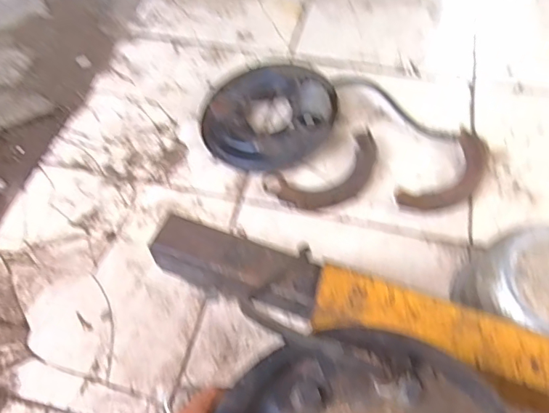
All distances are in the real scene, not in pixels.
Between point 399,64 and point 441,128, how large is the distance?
0.195m

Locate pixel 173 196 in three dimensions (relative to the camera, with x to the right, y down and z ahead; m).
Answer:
(-0.187, -0.018, 0.884)

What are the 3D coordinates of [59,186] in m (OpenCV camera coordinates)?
(-0.403, -0.038, 0.898)

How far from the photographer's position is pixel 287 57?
106.9cm

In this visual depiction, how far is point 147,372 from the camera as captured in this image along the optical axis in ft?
2.298

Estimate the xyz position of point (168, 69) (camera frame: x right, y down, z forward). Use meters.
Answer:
(-0.237, -0.304, 1.063)

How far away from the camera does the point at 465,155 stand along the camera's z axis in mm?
886

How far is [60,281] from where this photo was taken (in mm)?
790

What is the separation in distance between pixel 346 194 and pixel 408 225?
0.122 metres

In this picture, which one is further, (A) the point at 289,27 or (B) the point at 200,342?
(A) the point at 289,27

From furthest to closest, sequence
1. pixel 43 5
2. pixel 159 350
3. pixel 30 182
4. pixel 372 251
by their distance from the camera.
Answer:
1. pixel 43 5
2. pixel 30 182
3. pixel 372 251
4. pixel 159 350

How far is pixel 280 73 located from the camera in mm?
959

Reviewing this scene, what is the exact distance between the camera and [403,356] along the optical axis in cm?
39.8

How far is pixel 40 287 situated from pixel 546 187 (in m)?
0.893

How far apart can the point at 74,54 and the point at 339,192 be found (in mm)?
692

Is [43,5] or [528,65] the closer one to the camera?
[528,65]

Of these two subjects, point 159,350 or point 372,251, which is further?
point 372,251

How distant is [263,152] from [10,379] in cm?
54.3

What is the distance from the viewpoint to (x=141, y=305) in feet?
2.494

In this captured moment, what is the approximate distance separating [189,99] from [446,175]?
535mm

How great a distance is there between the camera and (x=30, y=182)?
2.973 ft

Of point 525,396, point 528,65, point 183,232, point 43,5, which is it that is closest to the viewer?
point 525,396

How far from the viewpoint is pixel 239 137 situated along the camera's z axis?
91.1 cm
